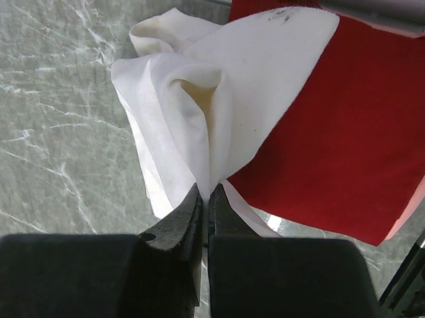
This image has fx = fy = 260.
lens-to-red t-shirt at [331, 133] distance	27.0 cm.
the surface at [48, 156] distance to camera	36.8 cm.
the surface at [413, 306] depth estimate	38.7 cm.
